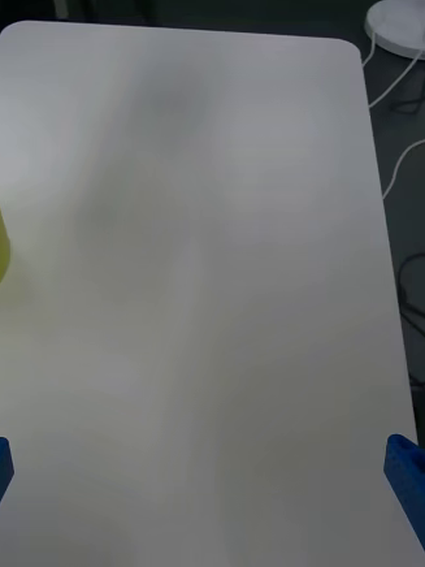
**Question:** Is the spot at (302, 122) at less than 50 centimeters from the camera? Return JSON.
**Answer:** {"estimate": false}

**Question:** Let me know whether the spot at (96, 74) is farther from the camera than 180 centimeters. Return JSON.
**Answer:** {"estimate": false}

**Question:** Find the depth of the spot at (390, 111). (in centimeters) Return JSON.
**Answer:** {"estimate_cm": 203}

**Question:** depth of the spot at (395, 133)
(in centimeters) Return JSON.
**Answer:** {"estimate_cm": 195}

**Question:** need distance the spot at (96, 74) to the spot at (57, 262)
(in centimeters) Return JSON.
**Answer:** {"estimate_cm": 38}

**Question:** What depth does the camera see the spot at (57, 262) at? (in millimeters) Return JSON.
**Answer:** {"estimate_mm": 580}

